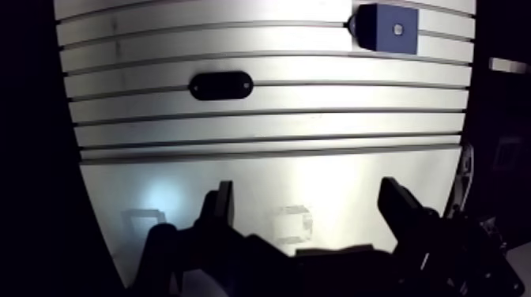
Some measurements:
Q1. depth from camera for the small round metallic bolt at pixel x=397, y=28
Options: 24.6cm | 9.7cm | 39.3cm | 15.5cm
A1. 39.3cm

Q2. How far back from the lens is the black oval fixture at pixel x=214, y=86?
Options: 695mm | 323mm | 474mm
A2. 474mm

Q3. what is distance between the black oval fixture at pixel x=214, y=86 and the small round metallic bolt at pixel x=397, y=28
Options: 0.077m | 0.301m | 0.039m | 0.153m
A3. 0.301m

